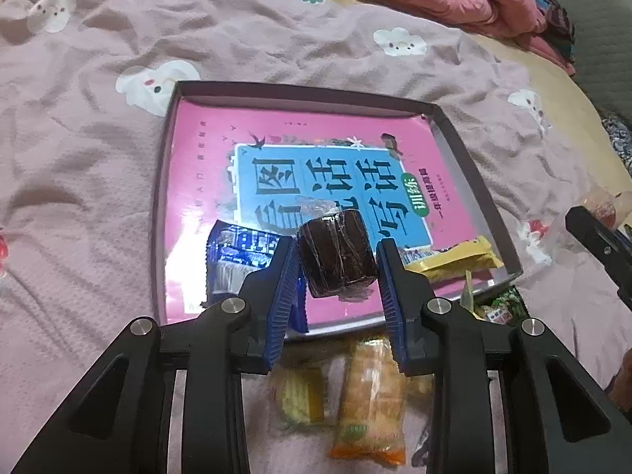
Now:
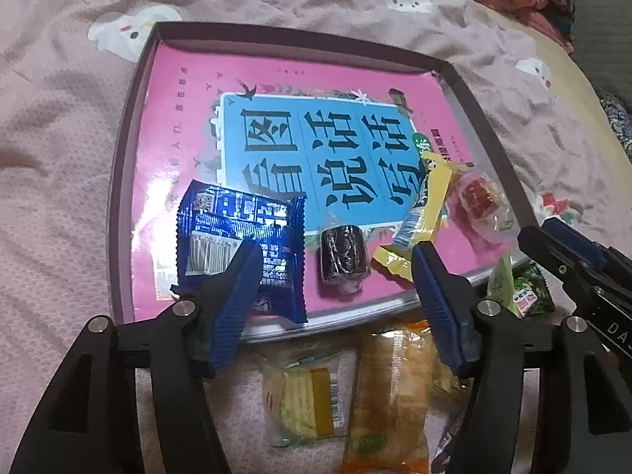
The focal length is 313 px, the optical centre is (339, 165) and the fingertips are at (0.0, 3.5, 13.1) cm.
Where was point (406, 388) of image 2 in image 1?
[385, 386]
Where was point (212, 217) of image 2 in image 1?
[233, 249]
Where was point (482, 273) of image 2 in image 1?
[461, 294]
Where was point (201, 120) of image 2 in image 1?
[220, 168]
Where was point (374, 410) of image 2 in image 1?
[358, 403]
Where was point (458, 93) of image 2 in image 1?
[446, 134]
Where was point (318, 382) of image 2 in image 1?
[312, 377]
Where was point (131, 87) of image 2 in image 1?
[160, 139]
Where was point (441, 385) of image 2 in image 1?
[418, 387]
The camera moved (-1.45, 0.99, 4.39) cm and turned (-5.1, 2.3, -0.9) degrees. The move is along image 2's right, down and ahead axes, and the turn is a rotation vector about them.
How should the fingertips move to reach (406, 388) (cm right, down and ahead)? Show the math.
Same point in image 1: (385, 386)
Lens distortion: too large to triangulate
Depth by eye ~ 12.7 cm
Right of the camera ~ 3.4 cm
Down from the camera ~ 11.3 cm
From the fingertips = (right, down, depth) - fingertips = (3.4, 11.3, 12.7) - (0.0, 3.5, 13.1) = (3.4, 7.8, -0.4) cm
Would the fingertips close on that exact spot? no
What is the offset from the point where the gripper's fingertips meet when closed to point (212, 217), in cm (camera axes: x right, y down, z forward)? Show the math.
Same point in image 1: (233, 249)
Lens distortion: small
Corrected for the turn = (233, 249) rotated by (5.1, -2.3, 0.9) degrees = (220, 219)
Disparity in x = 220 - 212 = 8 px, too small to triangulate
Depth by eye ~ 14.3 cm
Right of the camera ~ -6.3 cm
Down from the camera ~ 2.5 cm
From the fingertips = (right, down, depth) - fingertips = (-6.3, 2.5, 14.3) - (0.0, 3.5, 13.1) = (-6.3, -1.0, 1.2) cm
Would the fingertips close on that exact spot? no
